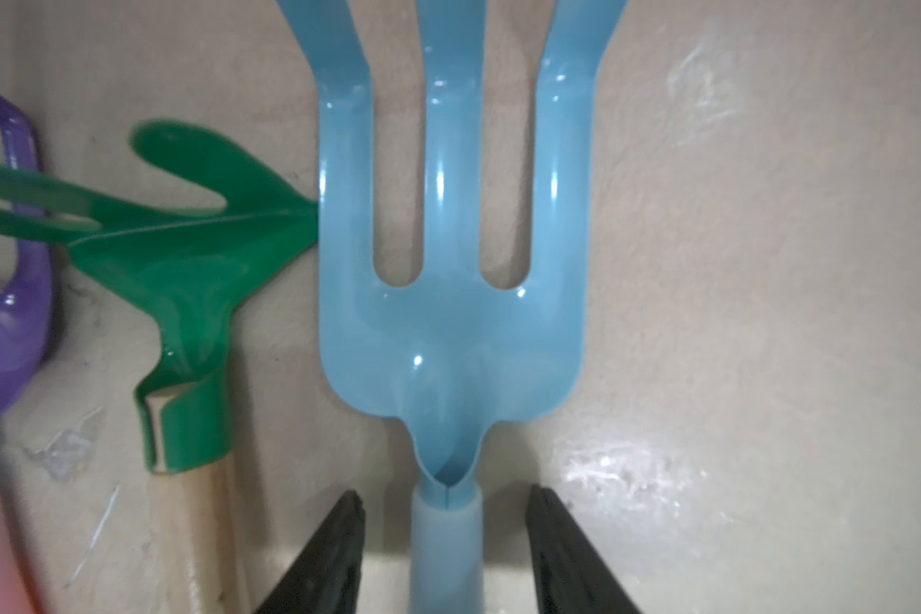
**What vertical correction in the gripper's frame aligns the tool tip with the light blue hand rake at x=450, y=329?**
up by 0.045 m

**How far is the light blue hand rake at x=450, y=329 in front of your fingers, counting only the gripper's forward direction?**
0.012 m

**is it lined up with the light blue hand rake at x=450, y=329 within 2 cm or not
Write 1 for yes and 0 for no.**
0

